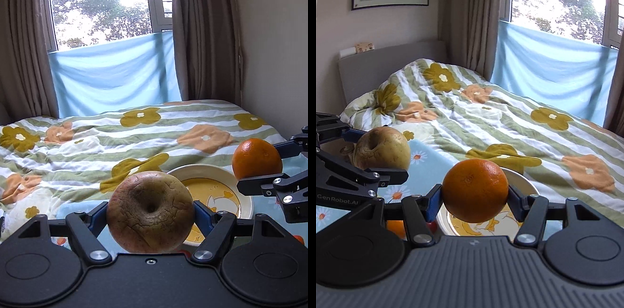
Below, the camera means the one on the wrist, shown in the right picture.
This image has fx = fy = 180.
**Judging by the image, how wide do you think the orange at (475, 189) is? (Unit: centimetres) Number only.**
4.9

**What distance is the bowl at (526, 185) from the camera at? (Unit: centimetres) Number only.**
34.8

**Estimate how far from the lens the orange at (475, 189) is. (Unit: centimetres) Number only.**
11.7

